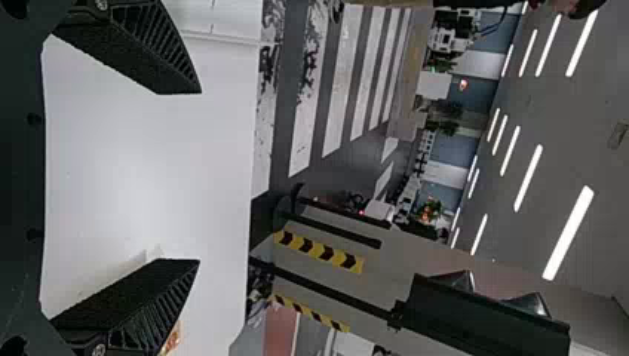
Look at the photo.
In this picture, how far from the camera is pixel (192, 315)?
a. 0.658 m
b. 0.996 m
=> a
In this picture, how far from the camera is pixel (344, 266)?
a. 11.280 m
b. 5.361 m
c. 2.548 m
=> c
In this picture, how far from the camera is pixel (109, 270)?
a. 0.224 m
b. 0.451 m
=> b
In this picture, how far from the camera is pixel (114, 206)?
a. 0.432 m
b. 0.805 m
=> a
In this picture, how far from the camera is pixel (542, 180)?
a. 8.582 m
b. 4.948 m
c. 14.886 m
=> b
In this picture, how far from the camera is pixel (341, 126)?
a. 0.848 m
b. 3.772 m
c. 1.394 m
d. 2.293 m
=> b
